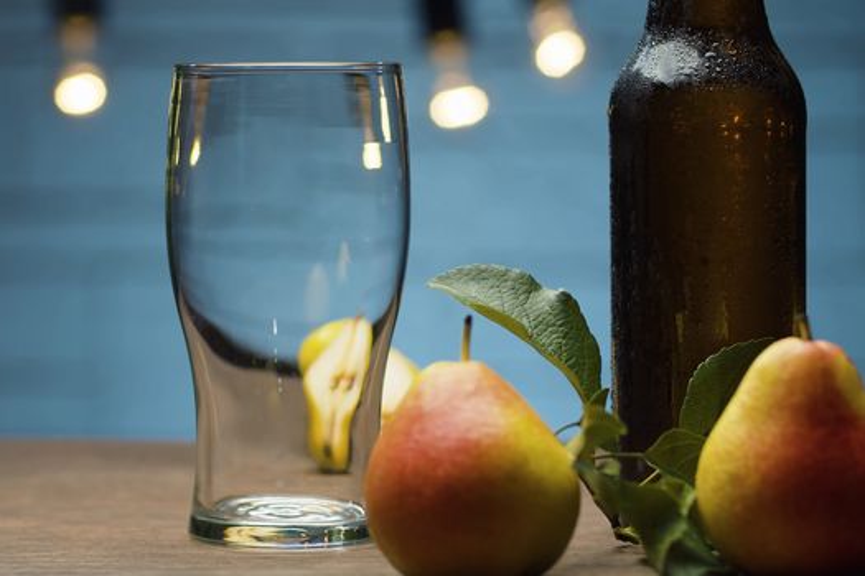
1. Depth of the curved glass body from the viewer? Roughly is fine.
Looks like 79cm.
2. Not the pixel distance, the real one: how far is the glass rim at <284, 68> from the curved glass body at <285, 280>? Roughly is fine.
roughly 7cm
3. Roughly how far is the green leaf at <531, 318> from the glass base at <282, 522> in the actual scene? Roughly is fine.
Around 11cm, point to point.
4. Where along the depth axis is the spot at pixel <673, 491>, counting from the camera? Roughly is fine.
Estimated at 73cm.
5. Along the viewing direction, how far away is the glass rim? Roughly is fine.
Looks like 79cm.
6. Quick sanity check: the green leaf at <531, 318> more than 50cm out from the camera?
Yes.
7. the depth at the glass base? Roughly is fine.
79cm or so.
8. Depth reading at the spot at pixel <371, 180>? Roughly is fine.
It's 79cm away.
